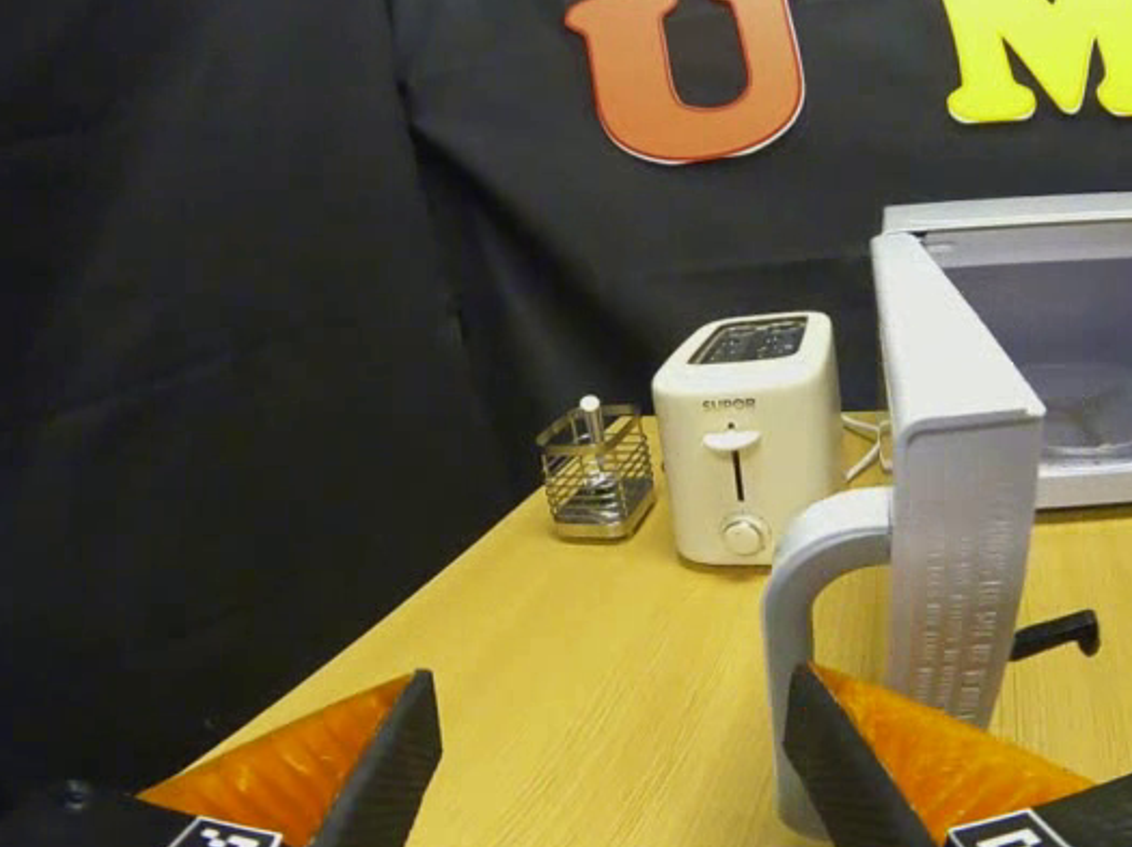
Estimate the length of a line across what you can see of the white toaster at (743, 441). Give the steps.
Actual size ≈ 11.5 cm
Endpoints: (662, 452), (839, 429)
Apparent size = √((839 - 662)² + (452 - 429)²) = 178 px
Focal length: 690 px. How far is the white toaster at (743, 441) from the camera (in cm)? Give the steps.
Depth = focal length × actual size / apparent size = 690 × 11.5 / 178 = 44.6 cm
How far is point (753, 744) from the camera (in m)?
0.295
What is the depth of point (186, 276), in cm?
64.1
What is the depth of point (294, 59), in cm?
67.1
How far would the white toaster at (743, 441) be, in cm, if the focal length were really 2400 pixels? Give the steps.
Depth = focal length × actual size / apparent size = 2400 × 11.5 / 178 = 155.1 cm
